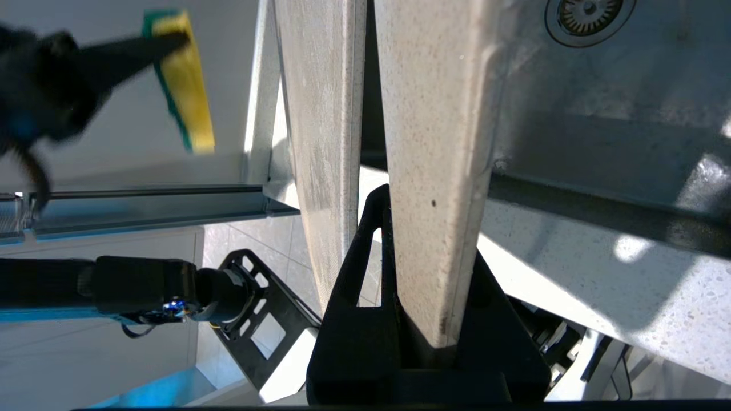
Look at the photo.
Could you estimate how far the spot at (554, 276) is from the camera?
37.4 cm
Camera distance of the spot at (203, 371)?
279.5 cm
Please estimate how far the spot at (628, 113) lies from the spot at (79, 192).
77.1 cm
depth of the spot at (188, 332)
271.5 cm
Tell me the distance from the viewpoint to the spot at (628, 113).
49.1 cm
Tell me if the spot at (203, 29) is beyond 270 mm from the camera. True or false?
True
